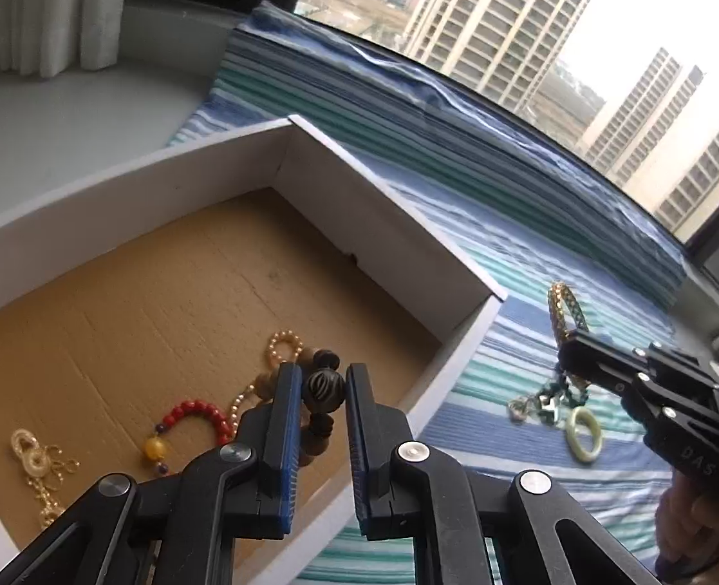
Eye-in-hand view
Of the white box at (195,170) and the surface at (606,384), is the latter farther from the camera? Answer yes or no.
no
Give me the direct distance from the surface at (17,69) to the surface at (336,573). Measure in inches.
Around 33.7in, point to point.
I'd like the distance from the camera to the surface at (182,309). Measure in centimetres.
The surface at (182,309) sits about 33.9cm away.
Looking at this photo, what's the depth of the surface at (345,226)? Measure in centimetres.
Around 45.1cm.
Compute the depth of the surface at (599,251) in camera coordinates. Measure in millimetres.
Somewhere near 774mm.
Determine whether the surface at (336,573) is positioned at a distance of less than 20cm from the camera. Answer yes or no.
no
